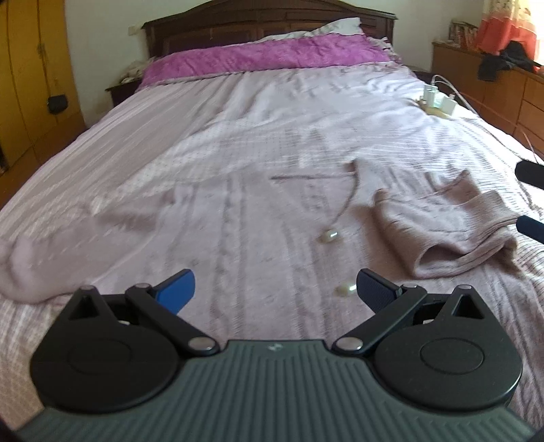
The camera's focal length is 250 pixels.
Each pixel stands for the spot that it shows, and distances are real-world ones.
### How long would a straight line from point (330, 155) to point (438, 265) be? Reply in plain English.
~0.254 meters

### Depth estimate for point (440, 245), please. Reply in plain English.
Looks like 0.221 meters.

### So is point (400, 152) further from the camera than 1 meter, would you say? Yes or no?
no

